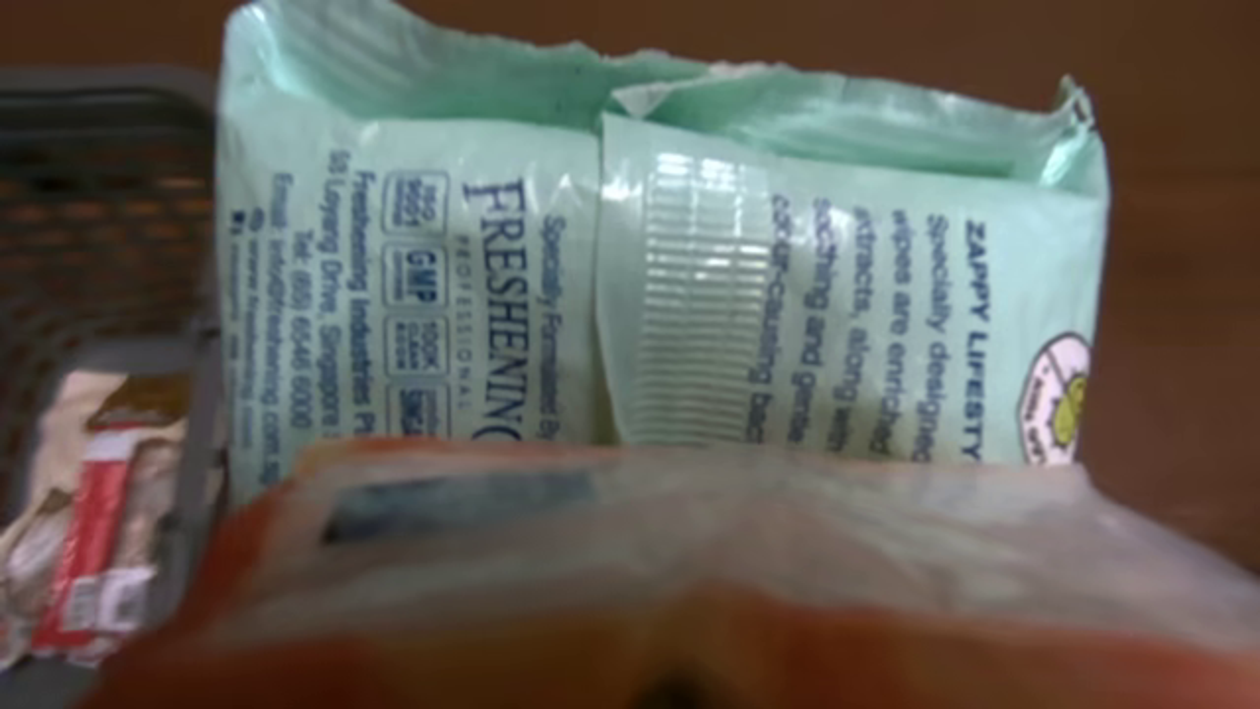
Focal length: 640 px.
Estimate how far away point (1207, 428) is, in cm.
61.6
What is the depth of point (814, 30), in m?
0.57
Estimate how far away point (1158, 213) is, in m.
0.71
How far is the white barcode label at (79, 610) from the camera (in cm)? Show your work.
Actual size ≈ 3.3 cm
Endpoints: (77, 630), (83, 578)
Apparent size = √((83 - 77)² + (630 - 578)²) = 52 px
Depth = focal length · actual size / apparent size = 640 · 3.3 / 52 = 40.6 cm
